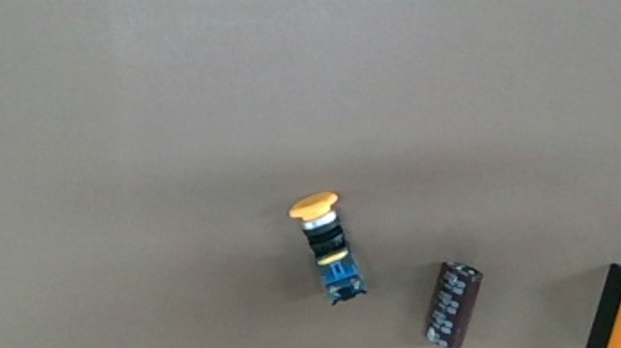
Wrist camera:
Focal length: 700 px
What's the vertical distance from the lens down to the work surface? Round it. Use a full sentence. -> The lens's height over the work surface is 54 centimeters.
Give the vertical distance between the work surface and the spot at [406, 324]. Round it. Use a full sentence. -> Relative to the work surface, the height of the spot at [406, 324] is 0 centimeters.
